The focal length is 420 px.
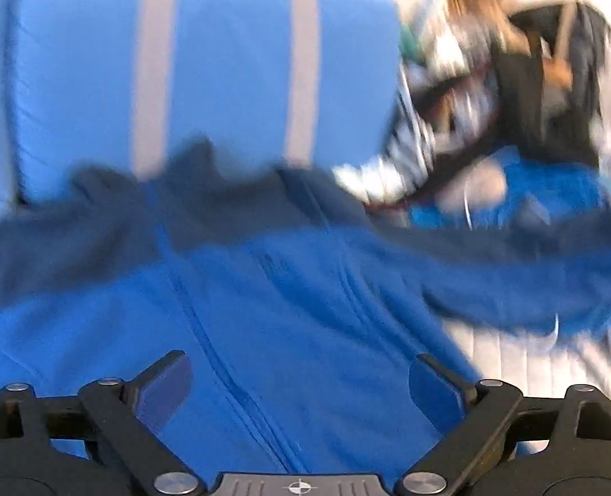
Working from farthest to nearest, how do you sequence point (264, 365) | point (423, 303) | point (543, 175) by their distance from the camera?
point (543, 175) > point (423, 303) > point (264, 365)

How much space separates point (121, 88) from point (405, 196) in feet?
1.494

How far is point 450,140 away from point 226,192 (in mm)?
379

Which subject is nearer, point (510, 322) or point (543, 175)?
point (510, 322)

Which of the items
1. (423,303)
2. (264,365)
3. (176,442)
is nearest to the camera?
(176,442)

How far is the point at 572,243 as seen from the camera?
0.529m

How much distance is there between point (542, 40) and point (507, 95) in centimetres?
48.7

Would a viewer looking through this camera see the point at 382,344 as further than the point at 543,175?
No

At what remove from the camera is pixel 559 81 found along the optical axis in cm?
79.4

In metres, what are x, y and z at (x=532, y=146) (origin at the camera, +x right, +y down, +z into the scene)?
(0.370, -0.169, 0.603)

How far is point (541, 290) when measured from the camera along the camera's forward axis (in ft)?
1.711

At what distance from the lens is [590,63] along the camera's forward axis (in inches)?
31.66

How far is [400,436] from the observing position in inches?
13.84

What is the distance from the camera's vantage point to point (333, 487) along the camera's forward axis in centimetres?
6.0

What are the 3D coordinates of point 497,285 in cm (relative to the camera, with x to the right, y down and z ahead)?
(26.3, 4.9, 53.4)

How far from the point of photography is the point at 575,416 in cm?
7.0

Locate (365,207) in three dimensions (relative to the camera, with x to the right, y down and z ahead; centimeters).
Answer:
(8.9, -6.1, 62.5)

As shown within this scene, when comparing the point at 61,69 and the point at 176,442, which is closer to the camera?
the point at 176,442

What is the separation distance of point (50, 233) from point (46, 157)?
10.9 cm

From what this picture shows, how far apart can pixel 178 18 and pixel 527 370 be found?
2.123 feet

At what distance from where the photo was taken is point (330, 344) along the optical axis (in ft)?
1.373

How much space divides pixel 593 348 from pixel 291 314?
46.5 cm

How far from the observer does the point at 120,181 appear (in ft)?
1.583
